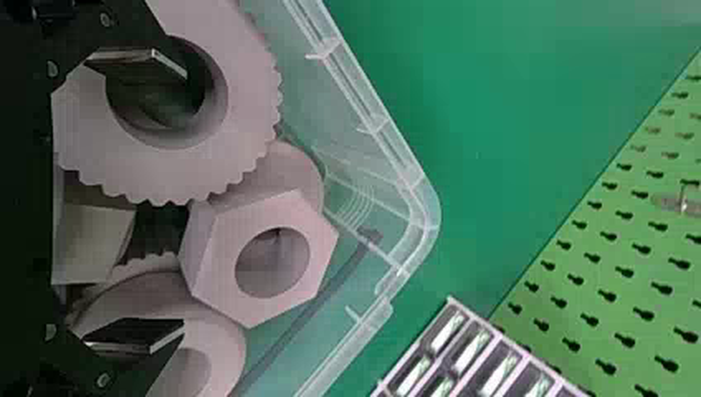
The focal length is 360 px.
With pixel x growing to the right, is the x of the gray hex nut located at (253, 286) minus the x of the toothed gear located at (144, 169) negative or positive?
Positive
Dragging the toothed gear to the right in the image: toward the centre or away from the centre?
Toward the centre
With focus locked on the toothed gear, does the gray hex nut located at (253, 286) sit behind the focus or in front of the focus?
Behind the focus
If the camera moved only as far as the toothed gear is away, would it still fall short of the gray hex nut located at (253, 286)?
Yes
